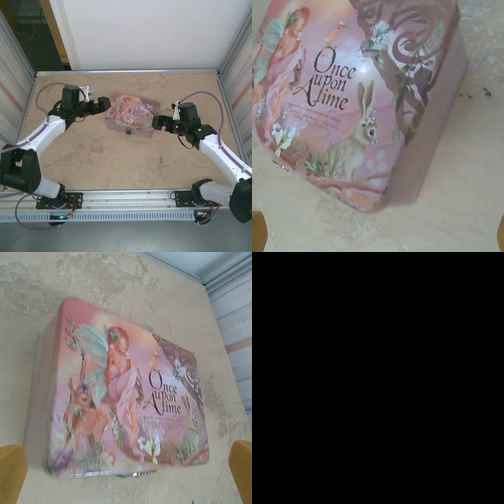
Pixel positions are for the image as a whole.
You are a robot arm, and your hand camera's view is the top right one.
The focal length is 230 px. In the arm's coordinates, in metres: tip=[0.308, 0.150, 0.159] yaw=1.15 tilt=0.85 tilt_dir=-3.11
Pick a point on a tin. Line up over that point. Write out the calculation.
Tin: at (352, 100)
Spot straight below the gripper: (451, 213)
Error right in the image ≈ -0.059 m
Error up in the image ≈ 0.092 m
Image right, in the arm's axes = (cos(yaw), sin(yaw)) = (cos(1.15), sin(1.15)) = (0.408, 0.913)
Image up, in the arm's axes = (-sin(yaw), cos(yaw)) = (-0.913, 0.408)
Move = error right × image right + error up × image up = -0.059 × (0.408, 0.913) + 0.092 × (-0.913, 0.408) = (-0.108, -0.016) m
New position = tip + move = (0.308, 0.150) + (-0.108, -0.016) = (0.200, 0.134) m
Distance to move = √((-0.108)² + (-0.016)²) = 0.109 m
Lined up before the move (within 0.02 m)? 0.109 ≥ 0.02, so no
